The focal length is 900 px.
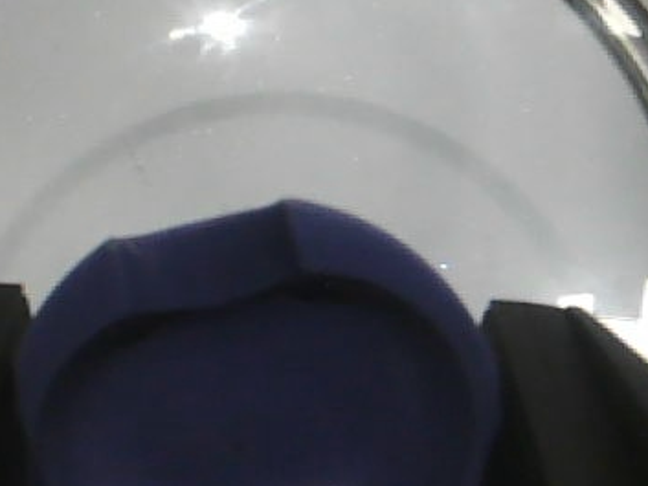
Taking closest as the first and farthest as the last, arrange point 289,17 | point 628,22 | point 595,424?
point 595,424 → point 628,22 → point 289,17

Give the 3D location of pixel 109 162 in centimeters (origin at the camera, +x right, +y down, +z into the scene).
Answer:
(-5.5, -2.1, 22.7)

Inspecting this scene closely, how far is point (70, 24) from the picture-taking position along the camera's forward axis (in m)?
0.22

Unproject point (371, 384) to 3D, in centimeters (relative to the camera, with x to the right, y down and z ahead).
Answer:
(0.5, 1.4, 9.3)

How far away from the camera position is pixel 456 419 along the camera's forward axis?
9.4cm

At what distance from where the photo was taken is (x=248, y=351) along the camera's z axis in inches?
3.63

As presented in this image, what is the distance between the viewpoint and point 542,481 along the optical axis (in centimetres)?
8.6

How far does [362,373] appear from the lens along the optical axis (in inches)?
3.67

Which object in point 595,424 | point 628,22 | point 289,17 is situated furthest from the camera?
point 289,17

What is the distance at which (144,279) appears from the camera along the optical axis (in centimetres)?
9.2

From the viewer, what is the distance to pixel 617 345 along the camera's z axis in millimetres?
97

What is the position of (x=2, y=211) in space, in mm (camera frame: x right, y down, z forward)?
(-83, -8, 228)

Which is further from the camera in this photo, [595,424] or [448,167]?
[448,167]

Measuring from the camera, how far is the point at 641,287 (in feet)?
0.79

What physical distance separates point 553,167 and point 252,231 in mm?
154

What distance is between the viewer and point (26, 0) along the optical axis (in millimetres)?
219

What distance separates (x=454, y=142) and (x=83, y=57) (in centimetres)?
9.7

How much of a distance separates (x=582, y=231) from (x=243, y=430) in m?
0.16

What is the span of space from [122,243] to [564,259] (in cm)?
16.4

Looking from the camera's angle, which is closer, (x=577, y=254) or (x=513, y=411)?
(x=513, y=411)

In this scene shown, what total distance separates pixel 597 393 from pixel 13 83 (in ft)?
0.57
